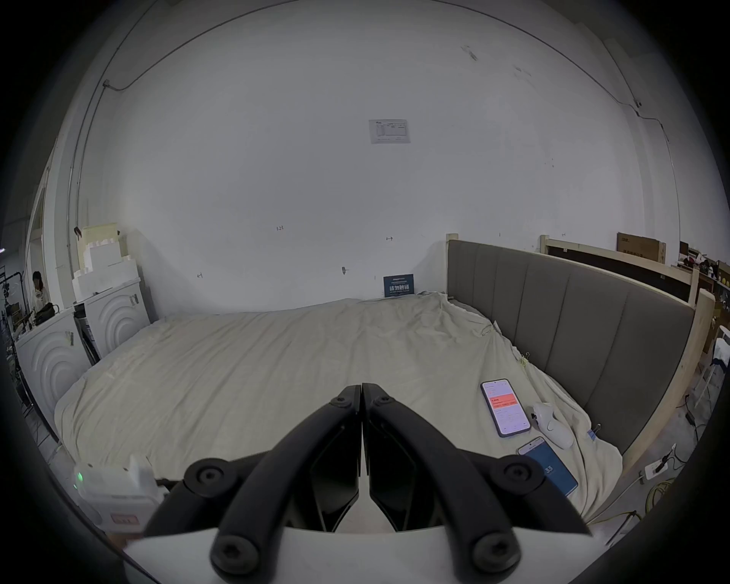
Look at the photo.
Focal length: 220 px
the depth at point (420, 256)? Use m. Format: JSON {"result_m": 1.21}
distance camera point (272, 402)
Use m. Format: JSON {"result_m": 0.48}
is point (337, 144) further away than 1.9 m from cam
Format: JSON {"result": false}
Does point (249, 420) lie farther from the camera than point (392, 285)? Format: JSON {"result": false}
